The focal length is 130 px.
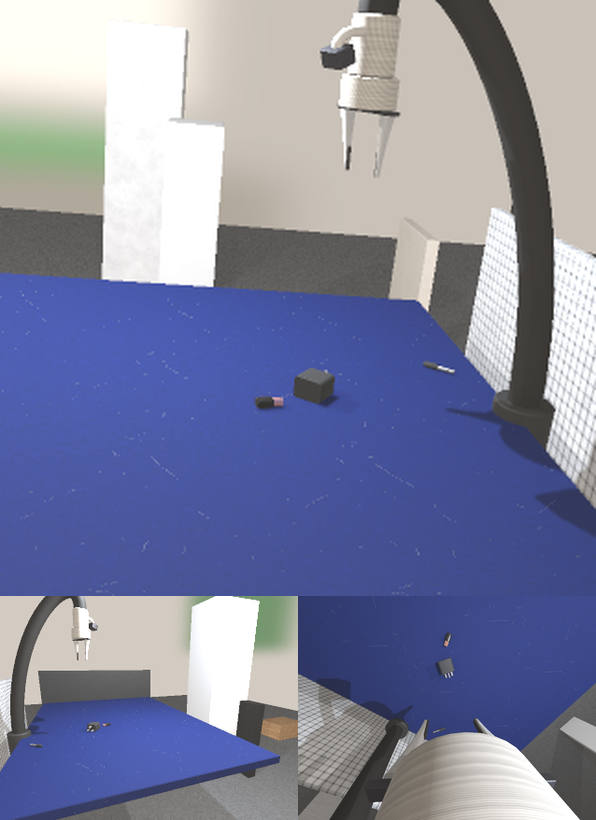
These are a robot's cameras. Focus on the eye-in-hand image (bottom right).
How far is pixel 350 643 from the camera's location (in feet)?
1.335

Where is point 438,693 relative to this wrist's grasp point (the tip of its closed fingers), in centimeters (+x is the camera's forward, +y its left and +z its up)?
(32.9, 3.8, 7.0)

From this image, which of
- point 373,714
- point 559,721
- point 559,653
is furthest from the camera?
point 559,721

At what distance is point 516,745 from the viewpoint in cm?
59.6

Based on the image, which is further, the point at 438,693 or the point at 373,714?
the point at 373,714

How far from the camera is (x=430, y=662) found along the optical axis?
0.438 m

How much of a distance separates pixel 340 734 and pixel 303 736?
0.097m

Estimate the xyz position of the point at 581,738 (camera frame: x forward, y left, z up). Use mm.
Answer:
(1231, -1307, -296)

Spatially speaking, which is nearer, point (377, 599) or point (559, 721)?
point (377, 599)

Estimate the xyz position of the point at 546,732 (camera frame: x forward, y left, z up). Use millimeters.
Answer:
(1457, -1141, -281)

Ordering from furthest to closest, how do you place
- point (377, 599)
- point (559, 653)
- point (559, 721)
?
point (559, 721)
point (559, 653)
point (377, 599)

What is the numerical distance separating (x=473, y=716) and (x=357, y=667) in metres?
0.462

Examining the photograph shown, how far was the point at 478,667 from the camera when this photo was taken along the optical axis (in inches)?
17.80

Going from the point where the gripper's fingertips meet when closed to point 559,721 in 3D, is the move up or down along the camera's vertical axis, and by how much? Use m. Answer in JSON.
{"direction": "down", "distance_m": 0.136}

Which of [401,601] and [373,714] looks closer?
[401,601]

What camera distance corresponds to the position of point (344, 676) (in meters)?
0.445

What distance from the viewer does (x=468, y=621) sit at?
1.302 feet

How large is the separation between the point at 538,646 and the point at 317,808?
1473 mm

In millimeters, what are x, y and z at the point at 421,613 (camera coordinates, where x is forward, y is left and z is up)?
(383, 78, 285)

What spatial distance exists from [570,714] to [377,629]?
1875mm

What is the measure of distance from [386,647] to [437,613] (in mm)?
193

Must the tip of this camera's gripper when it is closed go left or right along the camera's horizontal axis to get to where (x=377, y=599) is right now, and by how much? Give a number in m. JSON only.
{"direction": "left", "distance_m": 0.207}

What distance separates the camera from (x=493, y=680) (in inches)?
18.58

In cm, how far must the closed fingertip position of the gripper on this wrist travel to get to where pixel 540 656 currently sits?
47.8

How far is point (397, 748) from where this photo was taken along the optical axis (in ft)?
1.993

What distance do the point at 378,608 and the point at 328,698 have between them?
0.492 meters

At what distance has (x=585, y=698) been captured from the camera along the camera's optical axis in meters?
1.312
